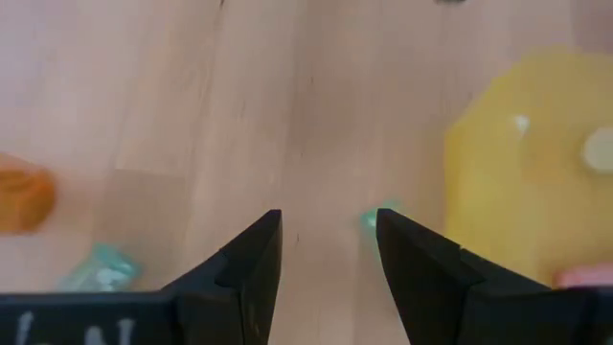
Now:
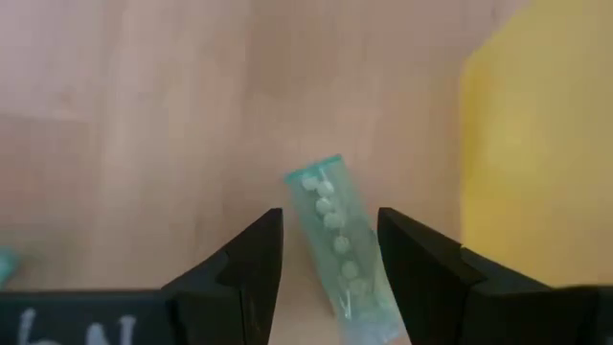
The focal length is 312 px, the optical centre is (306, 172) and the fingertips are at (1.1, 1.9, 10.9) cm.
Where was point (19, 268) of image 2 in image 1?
[140, 272]
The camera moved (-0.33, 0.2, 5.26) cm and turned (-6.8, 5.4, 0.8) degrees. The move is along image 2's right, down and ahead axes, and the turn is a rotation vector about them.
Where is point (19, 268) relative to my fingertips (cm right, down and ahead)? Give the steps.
Same point in image 1: (140, 272)
Lens distortion: small
Corrected for the turn = (140, 272) rotated by (6.8, -5.4, -0.8) degrees = (107, 239)
Shift in x = 107 - 19 = 88 px
Pixels from centre = 107 - 306 = -199 px
Depth = (focal length * move right - pixels from centre * move ahead) / shift = (312 * (-0.33) - (-199) * 5.26) / 88 = (-102.96 - (-1046.74)) / 88 = 943.78 / 88 = 10.7 cm
Right of the camera ~ -10.0 cm
Down from the camera ~ 3.4 cm
From the fingertips = (right, down, depth) - fingertips = (-10.0, 3.4, 10.7) - (1.1, 1.9, 10.9) = (-11.1, 1.5, -0.2) cm
Between the fingers? no
